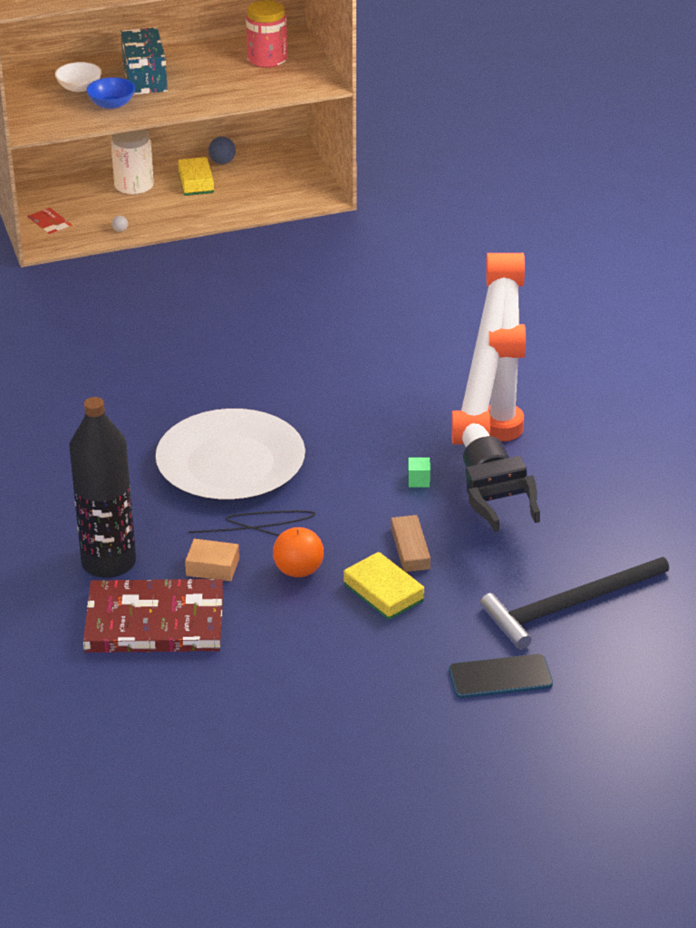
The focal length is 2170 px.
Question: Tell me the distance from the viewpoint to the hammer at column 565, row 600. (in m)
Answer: Approximately 3.36 metres

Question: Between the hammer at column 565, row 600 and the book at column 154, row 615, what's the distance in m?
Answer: Approximately 0.63 metres

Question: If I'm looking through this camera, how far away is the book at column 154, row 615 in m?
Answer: Approximately 3.33 metres

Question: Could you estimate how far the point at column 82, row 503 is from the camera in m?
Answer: Approximately 3.36 metres

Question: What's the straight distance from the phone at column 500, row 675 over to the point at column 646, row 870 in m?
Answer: Approximately 0.42 metres

